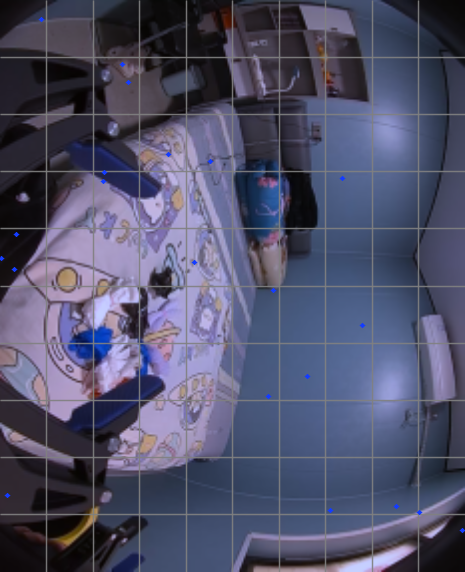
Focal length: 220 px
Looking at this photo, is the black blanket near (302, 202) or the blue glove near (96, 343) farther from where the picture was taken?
the black blanket
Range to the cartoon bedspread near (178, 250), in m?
~0.72 m
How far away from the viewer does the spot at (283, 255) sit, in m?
~2.13 m
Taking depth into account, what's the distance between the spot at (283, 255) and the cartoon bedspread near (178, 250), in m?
~1.61 m
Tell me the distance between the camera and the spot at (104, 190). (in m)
~0.40 m
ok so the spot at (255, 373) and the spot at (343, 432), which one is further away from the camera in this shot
the spot at (255, 373)
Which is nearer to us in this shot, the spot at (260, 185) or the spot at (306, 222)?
the spot at (260, 185)
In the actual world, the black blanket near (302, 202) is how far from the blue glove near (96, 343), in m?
~1.70 m
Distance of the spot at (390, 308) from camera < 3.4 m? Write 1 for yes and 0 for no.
1
